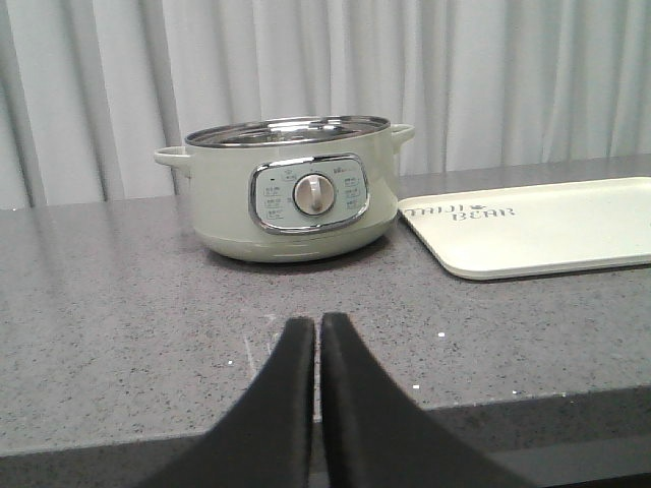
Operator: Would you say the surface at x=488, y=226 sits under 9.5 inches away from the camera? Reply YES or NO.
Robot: NO
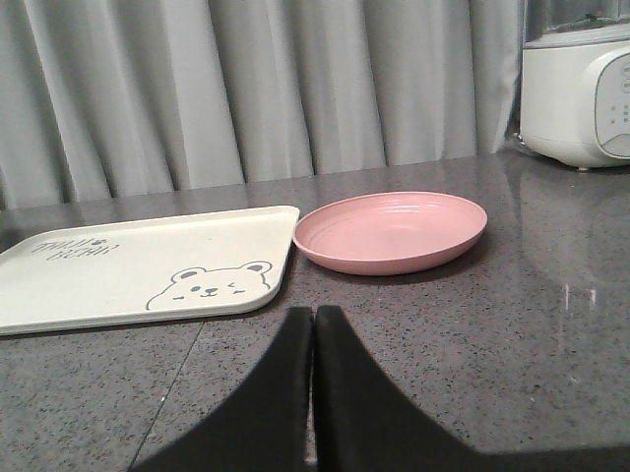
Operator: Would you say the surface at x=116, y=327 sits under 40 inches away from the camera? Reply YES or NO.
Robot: YES
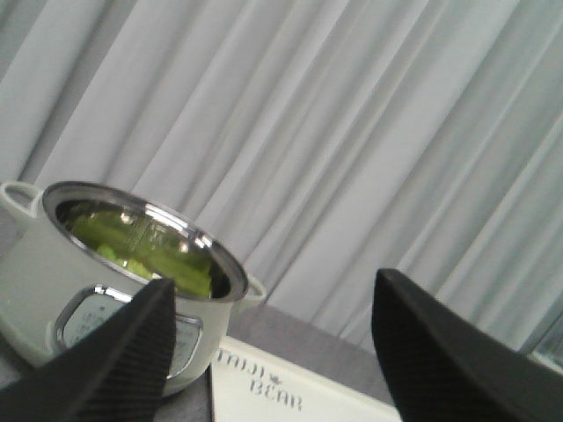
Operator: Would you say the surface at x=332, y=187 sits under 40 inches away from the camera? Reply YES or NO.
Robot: YES
